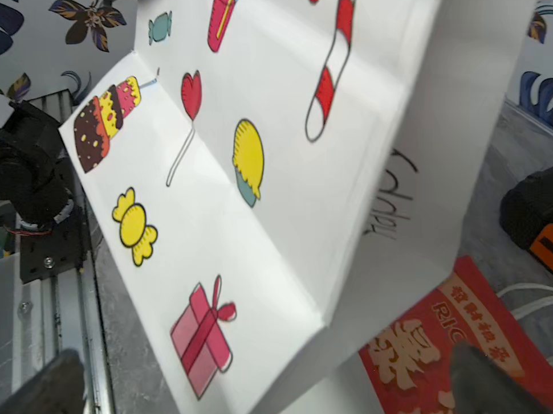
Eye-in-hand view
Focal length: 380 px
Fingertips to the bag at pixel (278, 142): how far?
2.7 inches
